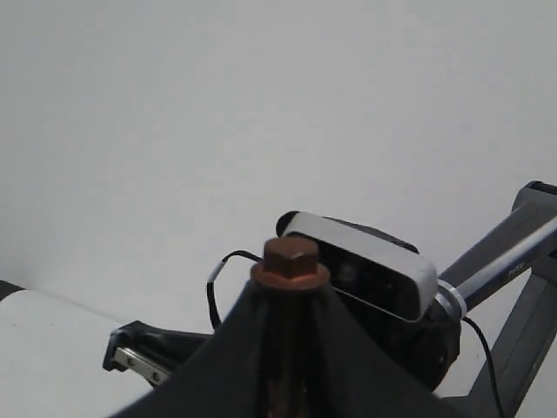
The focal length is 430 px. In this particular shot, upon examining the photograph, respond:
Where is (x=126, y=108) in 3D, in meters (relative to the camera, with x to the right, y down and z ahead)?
(-0.249, -0.133, 0.704)

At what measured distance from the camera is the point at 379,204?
660 mm

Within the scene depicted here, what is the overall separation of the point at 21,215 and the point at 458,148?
2.387 ft

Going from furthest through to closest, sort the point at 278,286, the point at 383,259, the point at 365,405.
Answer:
the point at 383,259
the point at 278,286
the point at 365,405

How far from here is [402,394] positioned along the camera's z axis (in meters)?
0.066

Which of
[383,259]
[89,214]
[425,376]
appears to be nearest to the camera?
[383,259]

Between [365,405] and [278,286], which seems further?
[278,286]

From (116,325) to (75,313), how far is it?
0.070 meters

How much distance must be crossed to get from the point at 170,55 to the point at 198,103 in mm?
85

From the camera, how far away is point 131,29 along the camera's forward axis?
0.680m

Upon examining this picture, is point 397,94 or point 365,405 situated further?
point 397,94

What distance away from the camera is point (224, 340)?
84 millimetres

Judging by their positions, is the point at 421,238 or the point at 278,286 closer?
the point at 278,286

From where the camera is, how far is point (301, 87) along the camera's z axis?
65.5 cm

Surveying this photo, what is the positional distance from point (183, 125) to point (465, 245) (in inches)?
19.01

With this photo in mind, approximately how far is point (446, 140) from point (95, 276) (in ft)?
2.046

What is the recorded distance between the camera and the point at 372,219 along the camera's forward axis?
0.664 m

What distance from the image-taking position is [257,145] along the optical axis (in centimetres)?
68.2

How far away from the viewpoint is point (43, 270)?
765mm

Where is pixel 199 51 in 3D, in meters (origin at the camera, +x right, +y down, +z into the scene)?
(-0.124, -0.215, 0.671)

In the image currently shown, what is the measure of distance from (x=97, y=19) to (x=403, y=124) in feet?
1.653

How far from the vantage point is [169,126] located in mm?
700

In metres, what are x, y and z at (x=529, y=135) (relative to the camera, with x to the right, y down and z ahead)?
(0.352, -0.077, 0.611)
